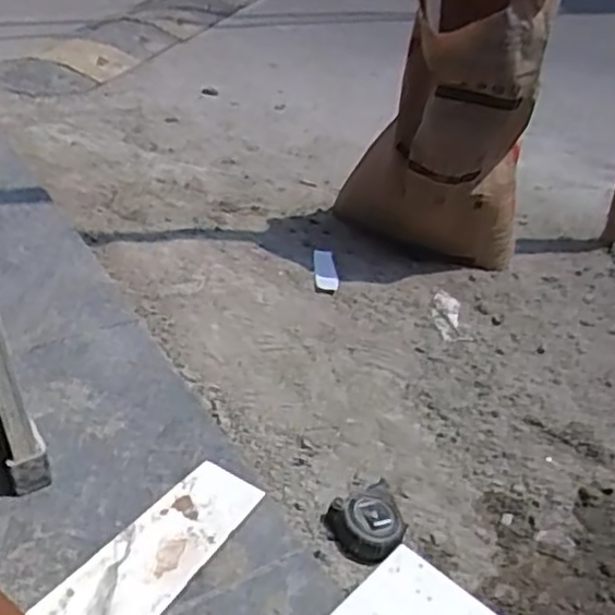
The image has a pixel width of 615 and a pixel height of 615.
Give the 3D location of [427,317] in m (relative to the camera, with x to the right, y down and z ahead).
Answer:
(0.195, 0.016, 1.235)

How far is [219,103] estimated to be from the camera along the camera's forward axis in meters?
2.136

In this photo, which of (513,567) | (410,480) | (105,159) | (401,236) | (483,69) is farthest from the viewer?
(105,159)

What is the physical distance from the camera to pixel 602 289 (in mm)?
1445

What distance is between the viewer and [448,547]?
0.817 m

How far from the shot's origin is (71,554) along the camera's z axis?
690 mm

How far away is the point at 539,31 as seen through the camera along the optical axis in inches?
43.15

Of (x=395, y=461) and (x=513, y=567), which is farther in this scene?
(x=395, y=461)

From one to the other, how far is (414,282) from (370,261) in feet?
0.347

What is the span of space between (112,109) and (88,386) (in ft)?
4.547

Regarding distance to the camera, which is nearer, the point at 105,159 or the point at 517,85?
the point at 517,85

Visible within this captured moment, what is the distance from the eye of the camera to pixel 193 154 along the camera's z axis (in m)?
1.838

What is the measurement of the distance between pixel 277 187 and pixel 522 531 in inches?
38.59

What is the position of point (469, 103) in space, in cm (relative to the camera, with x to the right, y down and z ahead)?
(25.0, -31.6, 117.4)

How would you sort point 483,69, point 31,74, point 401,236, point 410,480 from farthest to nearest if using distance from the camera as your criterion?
1. point 31,74
2. point 401,236
3. point 483,69
4. point 410,480

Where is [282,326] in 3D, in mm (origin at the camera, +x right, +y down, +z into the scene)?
(-35, 27, 1092)

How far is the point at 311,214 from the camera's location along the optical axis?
4.982 ft

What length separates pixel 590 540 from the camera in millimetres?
852

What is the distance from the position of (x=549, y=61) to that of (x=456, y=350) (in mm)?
1473

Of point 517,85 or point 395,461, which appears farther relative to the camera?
point 517,85

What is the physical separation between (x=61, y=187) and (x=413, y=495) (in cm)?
95.7

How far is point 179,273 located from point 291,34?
5.450 ft

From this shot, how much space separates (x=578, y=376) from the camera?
46.42 inches
